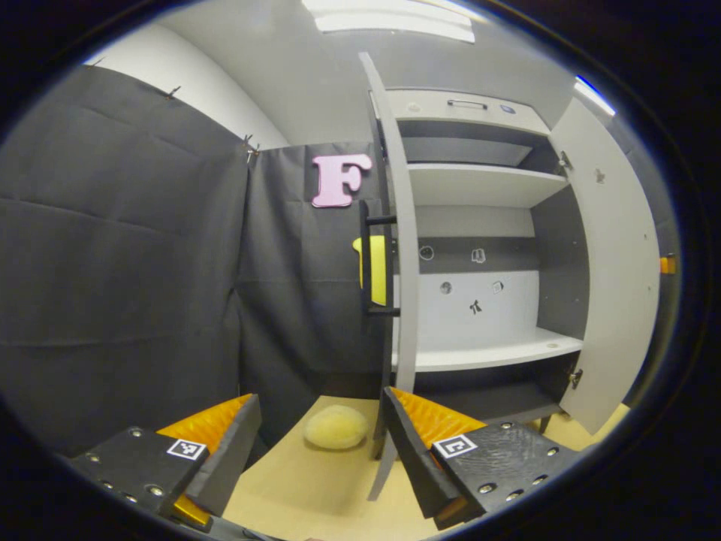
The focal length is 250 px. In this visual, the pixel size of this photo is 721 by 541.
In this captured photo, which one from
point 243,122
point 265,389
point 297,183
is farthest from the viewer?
point 243,122

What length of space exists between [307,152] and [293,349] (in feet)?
3.79

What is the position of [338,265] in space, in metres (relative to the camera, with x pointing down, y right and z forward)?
(-0.023, -0.092, 0.999)

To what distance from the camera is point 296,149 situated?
3.839 ft

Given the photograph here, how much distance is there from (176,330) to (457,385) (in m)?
0.97

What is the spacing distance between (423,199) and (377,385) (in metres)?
0.86

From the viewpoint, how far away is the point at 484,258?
28.21 inches

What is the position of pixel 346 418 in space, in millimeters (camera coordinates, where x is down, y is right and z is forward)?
(473, -19, 559)

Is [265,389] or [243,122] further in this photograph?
[243,122]

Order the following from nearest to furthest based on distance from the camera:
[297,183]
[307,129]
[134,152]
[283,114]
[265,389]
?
[134,152] → [265,389] → [297,183] → [283,114] → [307,129]

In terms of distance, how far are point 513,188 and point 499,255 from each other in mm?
256

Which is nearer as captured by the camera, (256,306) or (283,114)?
(256,306)

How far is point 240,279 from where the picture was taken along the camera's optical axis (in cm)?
99.4

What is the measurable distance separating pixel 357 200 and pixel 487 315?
30.51 inches

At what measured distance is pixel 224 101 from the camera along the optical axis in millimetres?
1331

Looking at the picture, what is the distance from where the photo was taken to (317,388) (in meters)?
0.95

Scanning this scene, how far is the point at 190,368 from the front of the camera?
63.9 centimetres

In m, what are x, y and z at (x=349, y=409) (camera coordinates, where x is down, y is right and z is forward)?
(0.481, -0.014, 0.621)

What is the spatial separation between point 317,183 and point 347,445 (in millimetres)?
1216

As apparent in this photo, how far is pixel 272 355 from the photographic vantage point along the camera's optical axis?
95.3 cm

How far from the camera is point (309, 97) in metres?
2.02

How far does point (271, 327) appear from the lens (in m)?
0.96

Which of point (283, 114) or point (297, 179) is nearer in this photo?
point (297, 179)
